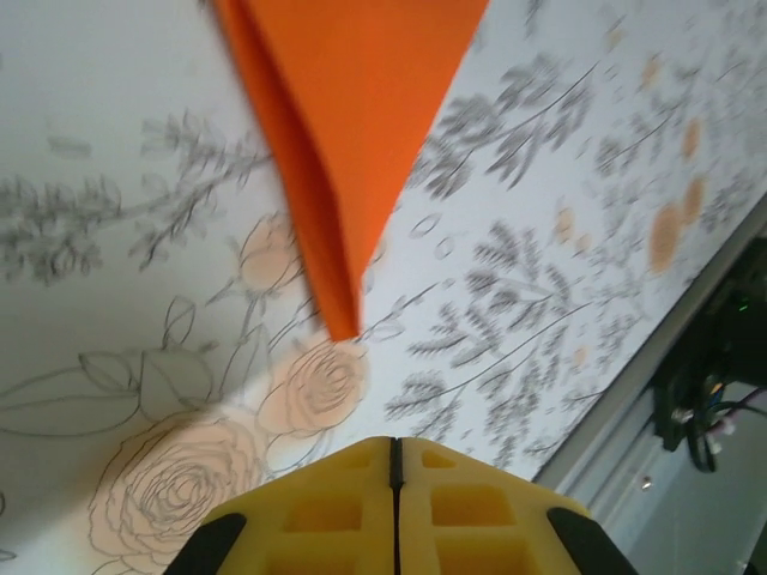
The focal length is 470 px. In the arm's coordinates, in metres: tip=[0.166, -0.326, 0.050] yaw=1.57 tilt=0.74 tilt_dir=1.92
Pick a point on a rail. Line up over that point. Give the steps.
Rail: at (654, 358)
Spot straight below the gripper: (301, 397)
Offset right in the picture ≈ 0.245 m
Offset up in the picture ≈ -0.054 m (measured parallel to the ground, though from here the point appears above the landing spot)
Picture right, in the arm's axes = (cos(yaw), sin(yaw)) = (cos(1.57), sin(1.57)) = (0.001, 1.000)
Picture up, in the arm's axes = (-sin(yaw), cos(yaw)) = (-1.000, 0.001)
Move = offset right × picture right + offset up × picture up = 0.245 × (0.001, 1.000) + (-0.054) × (-1.000, 0.001) = (0.054, 0.245) m
New position = tip + move = (0.166, -0.326) + (0.054, 0.245) = (0.220, -0.081) m
Distance to move = √(0.054² + 0.245²) = 0.251 m
Already lined up (within 0.02 m)? 0.251 ≥ 0.02, so no
